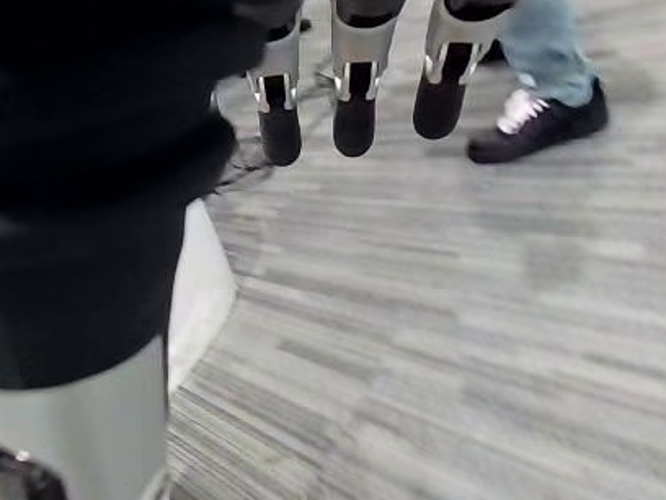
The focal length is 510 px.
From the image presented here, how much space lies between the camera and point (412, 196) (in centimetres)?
116.8

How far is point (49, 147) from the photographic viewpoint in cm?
4.7

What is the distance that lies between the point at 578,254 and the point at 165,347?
93.8 centimetres

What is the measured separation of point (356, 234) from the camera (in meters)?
1.149

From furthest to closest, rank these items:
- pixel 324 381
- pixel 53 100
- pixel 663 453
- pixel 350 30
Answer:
pixel 324 381 → pixel 663 453 → pixel 350 30 → pixel 53 100

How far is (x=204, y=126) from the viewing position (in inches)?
2.35

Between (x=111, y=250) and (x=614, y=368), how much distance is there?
837 mm

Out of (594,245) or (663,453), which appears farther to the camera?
(594,245)

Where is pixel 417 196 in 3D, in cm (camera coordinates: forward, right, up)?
(116.3, 18.0, 11.7)

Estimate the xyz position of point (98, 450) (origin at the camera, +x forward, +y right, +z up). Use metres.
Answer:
(0.068, -0.032, -0.028)

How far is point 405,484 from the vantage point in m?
0.742

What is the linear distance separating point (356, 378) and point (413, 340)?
0.376 ft

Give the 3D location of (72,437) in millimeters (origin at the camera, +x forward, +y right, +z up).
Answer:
(66, -35, -25)

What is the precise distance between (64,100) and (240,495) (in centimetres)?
86.5

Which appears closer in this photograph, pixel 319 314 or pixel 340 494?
pixel 340 494

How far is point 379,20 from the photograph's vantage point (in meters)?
0.152

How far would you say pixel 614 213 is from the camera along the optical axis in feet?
3.107

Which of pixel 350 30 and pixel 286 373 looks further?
pixel 286 373

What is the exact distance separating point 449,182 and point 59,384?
3.761 feet

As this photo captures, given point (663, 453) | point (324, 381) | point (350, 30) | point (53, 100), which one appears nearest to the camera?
point (53, 100)

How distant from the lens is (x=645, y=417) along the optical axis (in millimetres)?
720

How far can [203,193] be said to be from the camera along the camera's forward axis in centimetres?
6.2

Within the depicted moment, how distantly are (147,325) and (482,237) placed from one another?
0.986 metres
